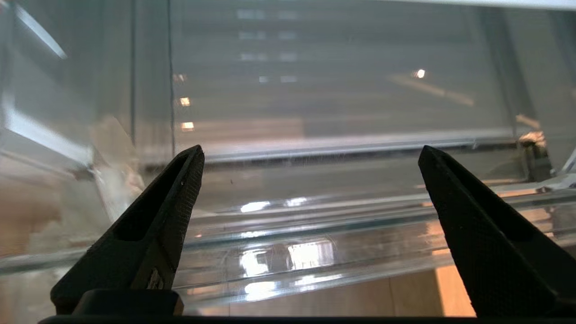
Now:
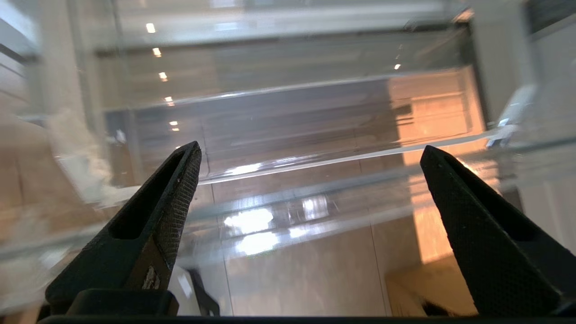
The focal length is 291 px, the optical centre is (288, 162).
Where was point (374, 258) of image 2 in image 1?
out of view
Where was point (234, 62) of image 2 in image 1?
[285, 185]
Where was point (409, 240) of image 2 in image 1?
out of view
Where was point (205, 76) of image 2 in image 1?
[253, 200]
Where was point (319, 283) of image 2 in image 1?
out of view
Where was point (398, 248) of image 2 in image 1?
out of view
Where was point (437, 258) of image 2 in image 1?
out of view
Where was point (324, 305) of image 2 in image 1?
out of view
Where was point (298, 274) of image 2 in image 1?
out of view
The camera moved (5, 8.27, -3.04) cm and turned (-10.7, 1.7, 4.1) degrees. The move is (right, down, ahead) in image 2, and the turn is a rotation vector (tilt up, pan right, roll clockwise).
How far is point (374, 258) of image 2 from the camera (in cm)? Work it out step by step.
In image 1: out of view, so can't triangulate
Depth ≈ 112.2 cm
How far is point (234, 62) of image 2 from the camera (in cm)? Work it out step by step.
In image 1: (285, 185)
Lens distortion: small
Corrected for the turn = (285, 185) rotated by (10.7, -1.7, -4.1) degrees = (276, 131)
Shift in y = 131 − 62 = 69 px
Pixels from centre = 131 − 162 = -31 px
Depth = (focal length × move down − pixels from centre × move ahead) / shift = (291 × 8.27 − (-31) × (-3.04)) / 69 = (2406.57 − 94.24) / 69 = 2312.33 / 69 = 33.5 cm
